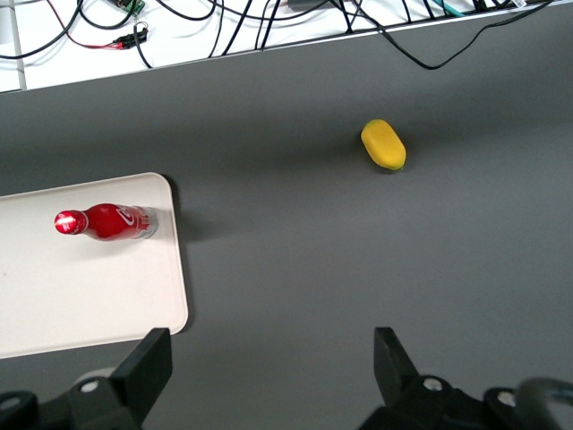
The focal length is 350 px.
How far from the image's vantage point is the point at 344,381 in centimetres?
55.3

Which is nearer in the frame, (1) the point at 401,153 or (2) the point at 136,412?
(2) the point at 136,412

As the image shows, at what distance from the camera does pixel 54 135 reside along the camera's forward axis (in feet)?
1.908

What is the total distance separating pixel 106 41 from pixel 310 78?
1.171 ft

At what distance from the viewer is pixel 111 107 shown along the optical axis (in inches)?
22.81

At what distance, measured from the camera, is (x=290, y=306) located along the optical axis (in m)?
0.560

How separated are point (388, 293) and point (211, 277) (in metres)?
0.287

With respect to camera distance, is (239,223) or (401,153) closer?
(401,153)

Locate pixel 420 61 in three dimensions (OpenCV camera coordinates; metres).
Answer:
(0.213, -0.253, 0.563)

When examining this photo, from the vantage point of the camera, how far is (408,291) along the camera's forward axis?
553 mm

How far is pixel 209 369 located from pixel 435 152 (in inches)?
20.13

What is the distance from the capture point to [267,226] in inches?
22.22

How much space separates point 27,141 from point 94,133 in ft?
0.388

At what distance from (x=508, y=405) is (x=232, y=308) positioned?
511mm

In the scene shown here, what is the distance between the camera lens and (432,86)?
1.840 feet

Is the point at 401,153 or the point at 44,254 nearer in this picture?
the point at 401,153

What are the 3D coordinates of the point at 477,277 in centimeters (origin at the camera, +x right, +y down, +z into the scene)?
(30.0, 9.9, 55.0)

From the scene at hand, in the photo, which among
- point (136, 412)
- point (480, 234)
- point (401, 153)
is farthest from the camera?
point (480, 234)

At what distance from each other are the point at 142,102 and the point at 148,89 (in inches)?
0.96

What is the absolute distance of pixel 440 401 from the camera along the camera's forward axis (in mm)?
88

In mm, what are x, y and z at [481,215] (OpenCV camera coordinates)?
(307, 0, 552)

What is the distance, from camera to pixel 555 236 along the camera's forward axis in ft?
1.796

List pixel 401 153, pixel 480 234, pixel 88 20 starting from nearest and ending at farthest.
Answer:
pixel 401 153 → pixel 480 234 → pixel 88 20
